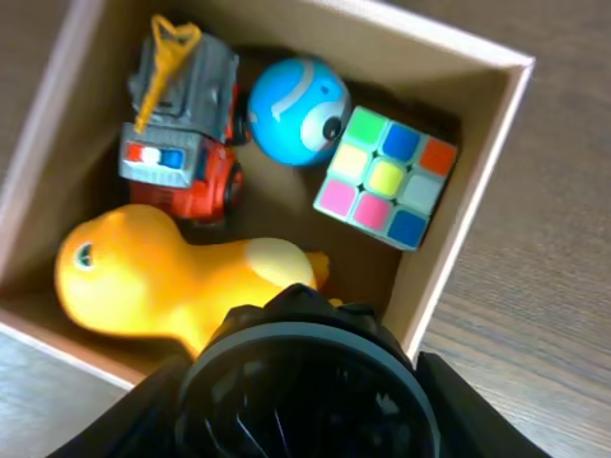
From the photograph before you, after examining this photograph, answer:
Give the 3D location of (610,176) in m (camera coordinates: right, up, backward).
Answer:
(0.190, 0.033, -0.263)

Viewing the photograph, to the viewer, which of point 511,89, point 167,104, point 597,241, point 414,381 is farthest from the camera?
point 597,241

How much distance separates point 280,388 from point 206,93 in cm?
16.9

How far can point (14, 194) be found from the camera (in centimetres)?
17.7

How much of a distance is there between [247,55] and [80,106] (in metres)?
0.116

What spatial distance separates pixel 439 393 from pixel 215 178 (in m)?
0.180

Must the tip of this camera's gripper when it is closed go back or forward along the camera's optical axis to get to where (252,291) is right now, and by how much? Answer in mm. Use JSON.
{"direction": "forward", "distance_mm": 102}

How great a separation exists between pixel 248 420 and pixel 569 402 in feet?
0.879

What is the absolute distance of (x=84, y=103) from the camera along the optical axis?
0.192 meters

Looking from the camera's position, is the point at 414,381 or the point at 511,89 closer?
the point at 414,381

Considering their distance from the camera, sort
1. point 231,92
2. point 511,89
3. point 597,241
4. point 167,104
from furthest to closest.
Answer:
point 597,241 → point 231,92 → point 167,104 → point 511,89

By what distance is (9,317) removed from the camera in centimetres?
17.9

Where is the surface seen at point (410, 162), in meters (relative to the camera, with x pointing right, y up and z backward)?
(0.052, 0.033, -0.207)

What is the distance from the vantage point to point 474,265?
0.874 feet

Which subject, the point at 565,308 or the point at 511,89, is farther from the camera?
the point at 565,308

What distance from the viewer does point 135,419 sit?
62 millimetres

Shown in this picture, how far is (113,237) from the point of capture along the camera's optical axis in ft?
0.580

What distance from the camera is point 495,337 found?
26.5cm

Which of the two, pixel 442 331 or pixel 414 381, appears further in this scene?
pixel 442 331

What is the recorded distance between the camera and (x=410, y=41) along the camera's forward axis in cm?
17.6

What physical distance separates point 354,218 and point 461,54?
0.281ft

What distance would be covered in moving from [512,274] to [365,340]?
22.4 cm

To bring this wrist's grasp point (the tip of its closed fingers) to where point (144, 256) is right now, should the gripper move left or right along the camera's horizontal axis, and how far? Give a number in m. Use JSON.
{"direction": "left", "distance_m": 0.068}

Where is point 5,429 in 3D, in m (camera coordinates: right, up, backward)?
(-0.211, -0.141, -0.280)

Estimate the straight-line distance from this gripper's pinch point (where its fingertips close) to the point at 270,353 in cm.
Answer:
2.3

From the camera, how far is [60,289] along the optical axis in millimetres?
181

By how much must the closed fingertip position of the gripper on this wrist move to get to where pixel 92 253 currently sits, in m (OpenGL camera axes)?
(-0.088, 0.024, -0.079)
